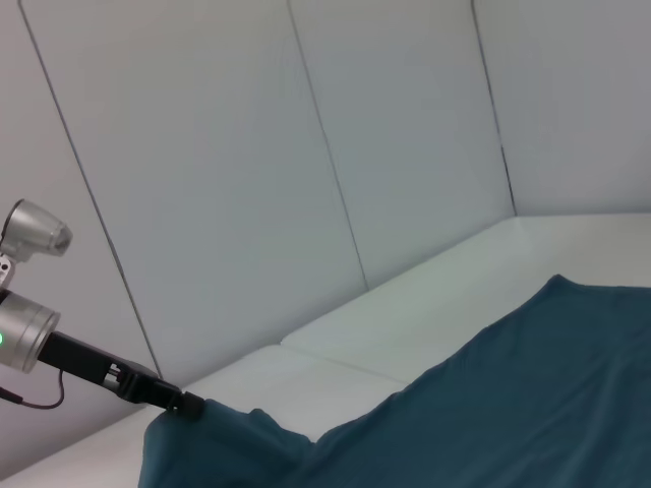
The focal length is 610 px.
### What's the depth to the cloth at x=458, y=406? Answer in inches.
24in.

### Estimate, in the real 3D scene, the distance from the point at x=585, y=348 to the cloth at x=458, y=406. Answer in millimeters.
155mm.

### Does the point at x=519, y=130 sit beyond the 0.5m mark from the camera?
Yes.

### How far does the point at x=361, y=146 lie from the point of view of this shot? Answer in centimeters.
108cm.

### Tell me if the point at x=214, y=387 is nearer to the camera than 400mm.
No.

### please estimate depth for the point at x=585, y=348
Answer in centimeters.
66cm.

